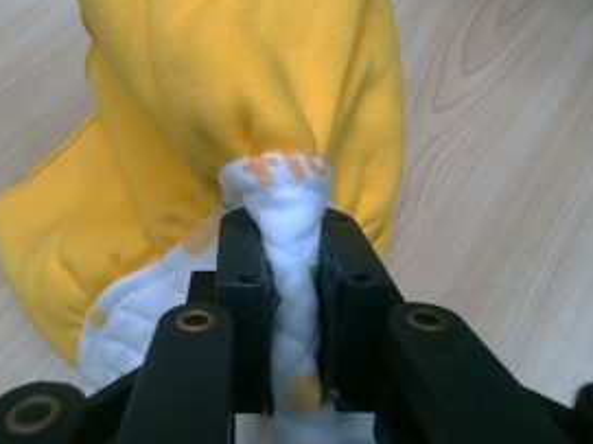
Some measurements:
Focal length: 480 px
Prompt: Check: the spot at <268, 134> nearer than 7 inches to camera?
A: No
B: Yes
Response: B

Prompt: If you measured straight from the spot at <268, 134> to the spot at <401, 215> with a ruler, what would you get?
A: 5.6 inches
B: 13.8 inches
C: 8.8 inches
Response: A

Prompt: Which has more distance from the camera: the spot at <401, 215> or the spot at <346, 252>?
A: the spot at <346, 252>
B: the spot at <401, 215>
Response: B

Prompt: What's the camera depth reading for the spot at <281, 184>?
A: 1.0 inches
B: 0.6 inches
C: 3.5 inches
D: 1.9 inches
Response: C

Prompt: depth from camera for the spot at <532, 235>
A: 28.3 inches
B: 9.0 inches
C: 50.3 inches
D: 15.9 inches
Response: B

